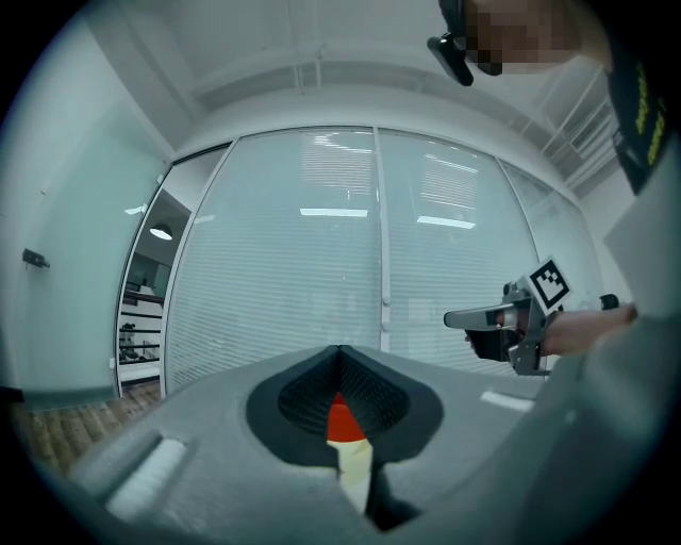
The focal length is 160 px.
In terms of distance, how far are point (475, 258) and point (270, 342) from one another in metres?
1.00

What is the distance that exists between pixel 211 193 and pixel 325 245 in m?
0.85

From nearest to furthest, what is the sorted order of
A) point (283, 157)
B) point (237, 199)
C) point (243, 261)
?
point (243, 261) < point (237, 199) < point (283, 157)

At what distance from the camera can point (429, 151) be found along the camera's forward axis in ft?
2.80

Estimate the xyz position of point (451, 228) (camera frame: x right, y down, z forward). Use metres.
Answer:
(0.561, -0.210, 0.690)

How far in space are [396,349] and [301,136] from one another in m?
1.37

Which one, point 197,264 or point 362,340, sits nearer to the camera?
point 362,340

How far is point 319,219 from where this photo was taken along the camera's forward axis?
716 millimetres

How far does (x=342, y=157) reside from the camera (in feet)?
2.74

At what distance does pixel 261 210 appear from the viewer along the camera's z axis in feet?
2.43

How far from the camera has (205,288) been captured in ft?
2.09

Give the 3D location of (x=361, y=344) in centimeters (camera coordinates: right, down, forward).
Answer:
(8.3, 27.9, 56.8)

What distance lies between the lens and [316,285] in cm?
63.5

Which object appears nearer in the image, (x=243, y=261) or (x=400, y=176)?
(x=243, y=261)

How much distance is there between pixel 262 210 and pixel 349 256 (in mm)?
502

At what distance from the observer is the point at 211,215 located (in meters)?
0.75

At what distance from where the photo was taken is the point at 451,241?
2.202ft
